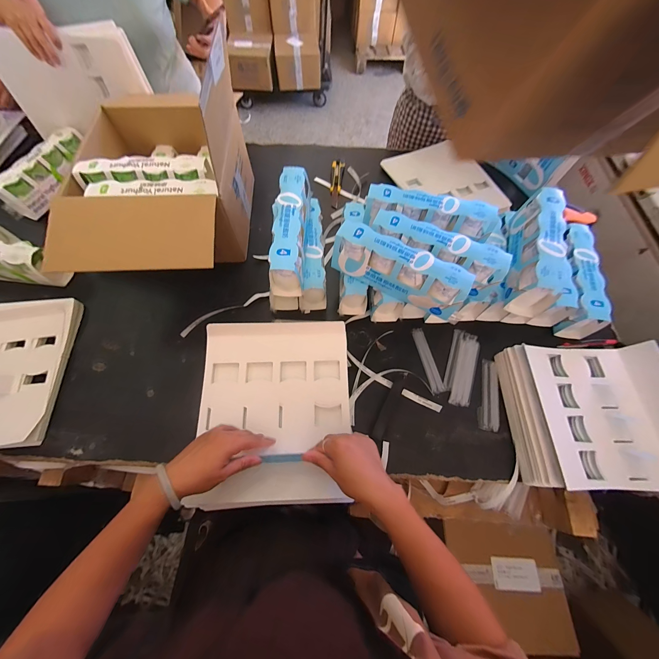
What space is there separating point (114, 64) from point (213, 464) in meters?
0.997

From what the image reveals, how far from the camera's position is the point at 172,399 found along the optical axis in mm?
597

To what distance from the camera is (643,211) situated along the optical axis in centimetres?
86.9

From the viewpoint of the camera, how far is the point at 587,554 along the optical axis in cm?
112.7

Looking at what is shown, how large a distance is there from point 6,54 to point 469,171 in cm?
121.9

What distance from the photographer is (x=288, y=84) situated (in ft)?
6.656

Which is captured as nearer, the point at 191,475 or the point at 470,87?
the point at 470,87

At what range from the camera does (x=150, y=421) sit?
57.6 centimetres

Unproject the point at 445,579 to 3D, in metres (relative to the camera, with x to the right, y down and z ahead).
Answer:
(0.138, 0.296, 0.330)

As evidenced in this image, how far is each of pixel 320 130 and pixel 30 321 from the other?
7.439 feet

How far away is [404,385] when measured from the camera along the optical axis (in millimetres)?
608

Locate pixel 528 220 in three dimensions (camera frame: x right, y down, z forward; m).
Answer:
(0.427, -0.234, 0.597)

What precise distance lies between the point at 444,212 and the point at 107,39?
899 millimetres

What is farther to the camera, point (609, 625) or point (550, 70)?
point (609, 625)

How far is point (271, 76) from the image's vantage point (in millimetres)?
1979

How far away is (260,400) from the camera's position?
51.5cm

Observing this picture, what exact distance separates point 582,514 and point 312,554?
1.821 feet

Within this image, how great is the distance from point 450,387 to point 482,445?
127mm

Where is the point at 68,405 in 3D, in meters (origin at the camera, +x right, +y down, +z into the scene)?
(-0.549, 0.161, 0.585)

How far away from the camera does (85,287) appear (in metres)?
0.685

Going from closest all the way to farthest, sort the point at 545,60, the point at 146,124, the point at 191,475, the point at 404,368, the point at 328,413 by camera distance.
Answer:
the point at 545,60, the point at 191,475, the point at 328,413, the point at 404,368, the point at 146,124

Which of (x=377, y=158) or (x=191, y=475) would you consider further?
(x=377, y=158)

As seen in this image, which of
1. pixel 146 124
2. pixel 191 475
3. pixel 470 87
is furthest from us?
pixel 146 124
